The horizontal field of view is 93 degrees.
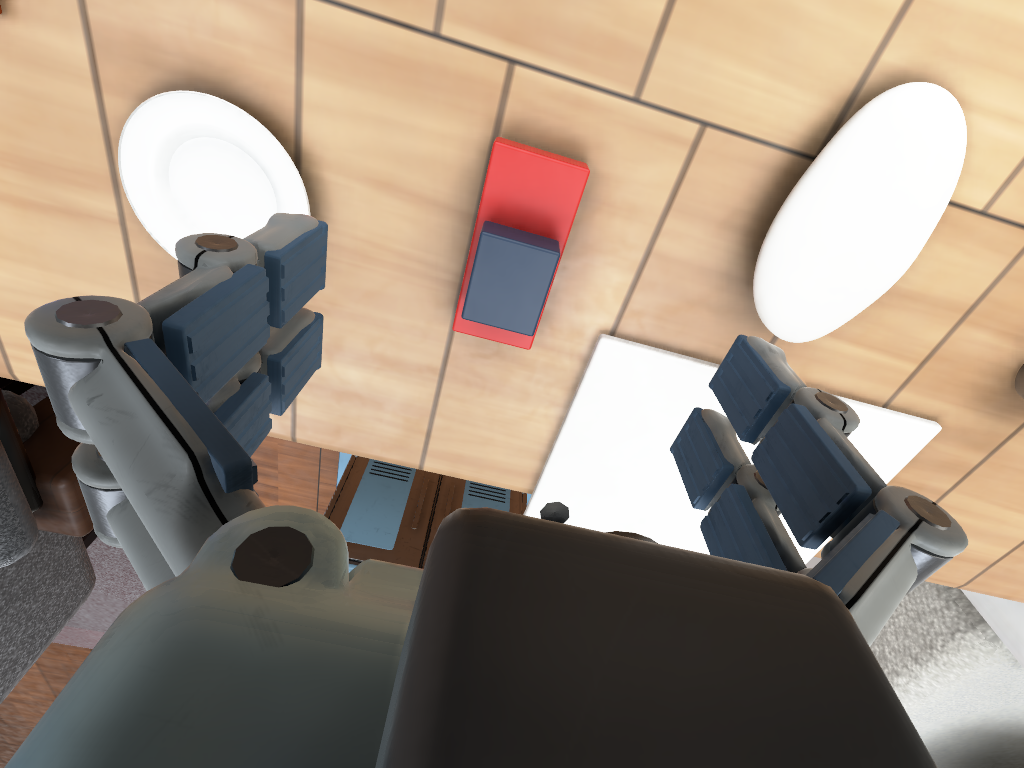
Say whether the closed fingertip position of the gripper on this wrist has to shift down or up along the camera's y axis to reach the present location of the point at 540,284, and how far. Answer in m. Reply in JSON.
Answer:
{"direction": "up", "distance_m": 0.052}

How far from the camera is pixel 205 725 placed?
37mm

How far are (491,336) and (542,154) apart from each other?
0.126 m

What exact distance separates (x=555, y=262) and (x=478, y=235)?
5.6 centimetres

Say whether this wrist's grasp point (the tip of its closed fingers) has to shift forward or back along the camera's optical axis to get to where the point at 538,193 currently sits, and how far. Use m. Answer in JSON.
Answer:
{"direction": "forward", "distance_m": 0.147}

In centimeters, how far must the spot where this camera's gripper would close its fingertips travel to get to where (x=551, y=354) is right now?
23.9

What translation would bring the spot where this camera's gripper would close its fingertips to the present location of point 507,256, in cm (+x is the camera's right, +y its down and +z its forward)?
(-0.6, -6.7, 14.4)

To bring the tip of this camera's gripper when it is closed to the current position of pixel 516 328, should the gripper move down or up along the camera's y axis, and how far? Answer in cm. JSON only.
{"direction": "up", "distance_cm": 2.6}

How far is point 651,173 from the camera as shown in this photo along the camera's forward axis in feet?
1.011

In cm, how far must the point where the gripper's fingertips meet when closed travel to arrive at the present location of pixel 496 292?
16.5

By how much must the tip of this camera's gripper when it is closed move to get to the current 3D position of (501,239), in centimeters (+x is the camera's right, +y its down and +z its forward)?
(-0.9, -7.5, 13.8)

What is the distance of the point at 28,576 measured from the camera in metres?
1.194

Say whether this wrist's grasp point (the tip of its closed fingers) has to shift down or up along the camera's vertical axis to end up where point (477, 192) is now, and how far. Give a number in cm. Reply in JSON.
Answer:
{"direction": "up", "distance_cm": 11.6}

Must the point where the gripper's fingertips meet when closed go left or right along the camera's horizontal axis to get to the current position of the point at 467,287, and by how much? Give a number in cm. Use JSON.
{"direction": "left", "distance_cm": 3.3}

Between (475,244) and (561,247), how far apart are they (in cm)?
5.6

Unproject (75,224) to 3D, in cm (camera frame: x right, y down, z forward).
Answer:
(-30.9, -11.3, 34.2)

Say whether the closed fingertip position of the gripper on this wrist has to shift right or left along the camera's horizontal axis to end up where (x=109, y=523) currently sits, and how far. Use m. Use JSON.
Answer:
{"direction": "left", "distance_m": 0.076}

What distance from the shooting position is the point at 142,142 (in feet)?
0.980

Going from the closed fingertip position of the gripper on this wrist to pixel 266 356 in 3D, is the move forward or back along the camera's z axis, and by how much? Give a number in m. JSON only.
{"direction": "back", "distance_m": 0.027}

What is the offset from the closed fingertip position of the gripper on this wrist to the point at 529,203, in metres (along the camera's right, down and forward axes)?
(0.008, -0.102, 0.151)
